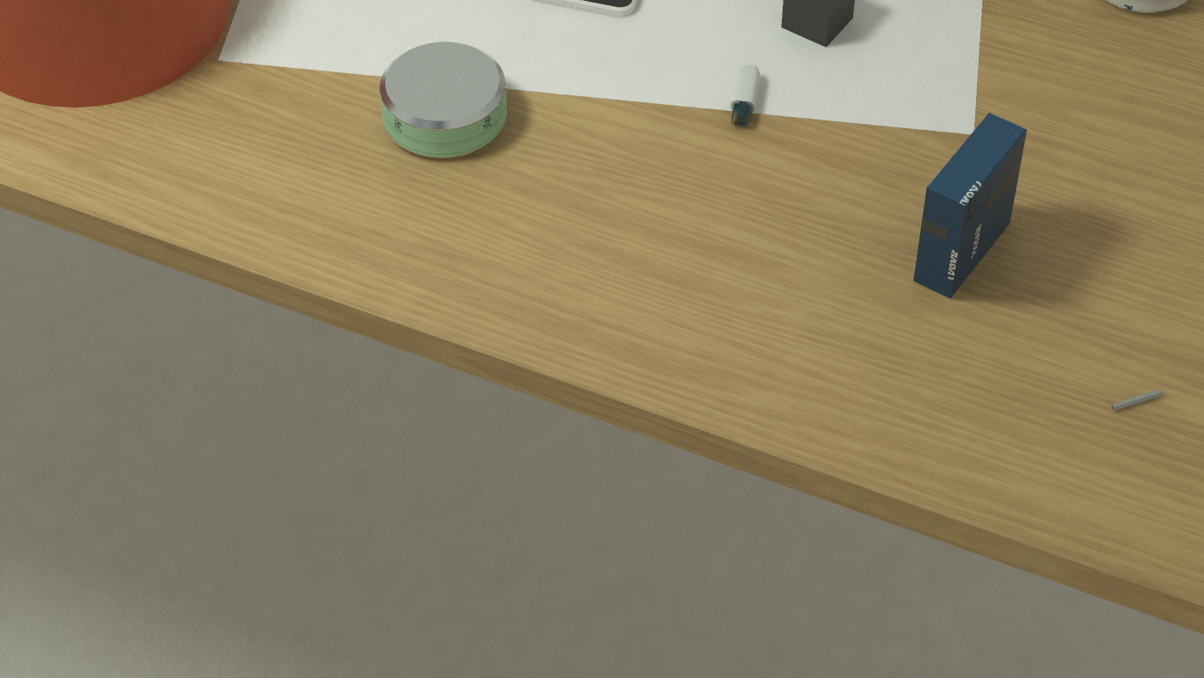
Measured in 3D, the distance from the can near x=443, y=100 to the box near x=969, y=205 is 36 cm.
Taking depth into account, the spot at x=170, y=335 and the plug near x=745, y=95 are 98 cm apart.
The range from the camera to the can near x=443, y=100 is 161 cm.
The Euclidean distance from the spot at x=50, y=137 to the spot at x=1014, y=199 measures 65 cm.
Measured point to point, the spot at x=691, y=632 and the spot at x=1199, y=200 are 78 cm apart.
